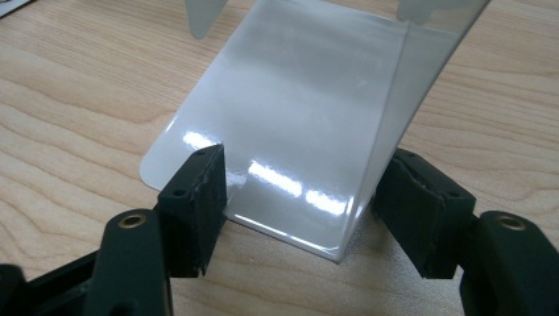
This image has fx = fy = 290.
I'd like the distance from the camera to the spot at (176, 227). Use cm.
6.7 cm
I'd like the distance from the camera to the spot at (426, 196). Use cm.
7.0 cm
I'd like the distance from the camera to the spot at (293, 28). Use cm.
15.8 cm
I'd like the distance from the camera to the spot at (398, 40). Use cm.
15.3 cm
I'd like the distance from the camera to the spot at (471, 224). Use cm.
6.6 cm
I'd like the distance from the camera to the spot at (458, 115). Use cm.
12.8 cm
